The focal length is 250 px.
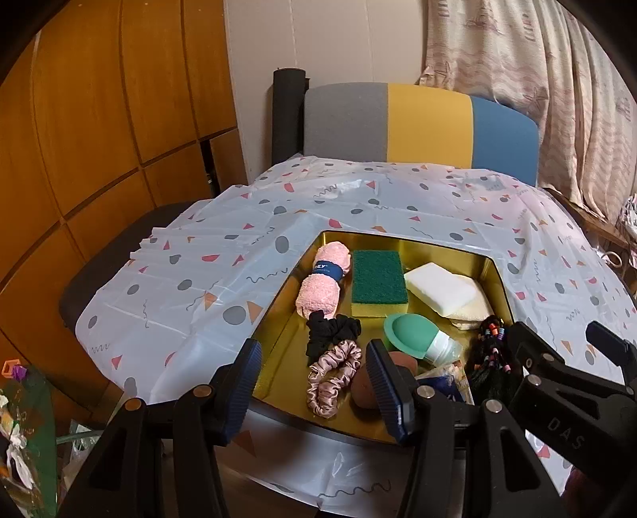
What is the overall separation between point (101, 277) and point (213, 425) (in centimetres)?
63.4

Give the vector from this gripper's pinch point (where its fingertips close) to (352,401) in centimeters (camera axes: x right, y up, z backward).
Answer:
(3.9, -8.8, -8.9)

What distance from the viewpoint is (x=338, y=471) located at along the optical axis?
169 millimetres

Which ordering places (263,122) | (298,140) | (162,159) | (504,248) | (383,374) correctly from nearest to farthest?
(383,374) < (504,248) < (162,159) < (298,140) < (263,122)

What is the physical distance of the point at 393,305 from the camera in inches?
10.82

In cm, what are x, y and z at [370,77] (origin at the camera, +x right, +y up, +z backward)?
(29.0, 100.9, -89.9)

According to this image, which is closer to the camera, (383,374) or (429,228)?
(383,374)

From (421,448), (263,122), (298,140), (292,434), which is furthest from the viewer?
(263,122)

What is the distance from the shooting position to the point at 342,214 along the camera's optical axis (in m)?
0.502

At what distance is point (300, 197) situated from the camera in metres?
0.587

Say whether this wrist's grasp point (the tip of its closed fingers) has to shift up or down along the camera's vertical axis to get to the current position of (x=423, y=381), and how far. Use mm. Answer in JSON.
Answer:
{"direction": "down", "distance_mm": 53}

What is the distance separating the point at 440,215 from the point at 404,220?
0.464 ft

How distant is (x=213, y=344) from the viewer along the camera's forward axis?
0.905 ft

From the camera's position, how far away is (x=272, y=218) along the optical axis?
0.533 metres

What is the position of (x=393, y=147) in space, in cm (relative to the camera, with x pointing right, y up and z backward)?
(33.9, 54.8, -88.3)

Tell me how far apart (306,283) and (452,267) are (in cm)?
22.6

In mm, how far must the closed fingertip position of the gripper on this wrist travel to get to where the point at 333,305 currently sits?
159

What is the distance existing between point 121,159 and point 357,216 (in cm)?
83.6

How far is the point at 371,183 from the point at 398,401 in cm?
64.9

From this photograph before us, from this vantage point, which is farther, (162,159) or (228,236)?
(162,159)

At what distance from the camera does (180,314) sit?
33.5 cm

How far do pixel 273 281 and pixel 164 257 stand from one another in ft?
0.924

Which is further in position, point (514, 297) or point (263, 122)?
point (263, 122)

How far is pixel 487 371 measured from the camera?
18.4 centimetres

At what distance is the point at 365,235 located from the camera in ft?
1.189

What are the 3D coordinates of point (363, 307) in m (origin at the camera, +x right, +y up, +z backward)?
(0.060, -0.035, -0.285)

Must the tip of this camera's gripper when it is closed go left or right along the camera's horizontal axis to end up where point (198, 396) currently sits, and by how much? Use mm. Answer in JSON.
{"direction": "left", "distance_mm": 39}
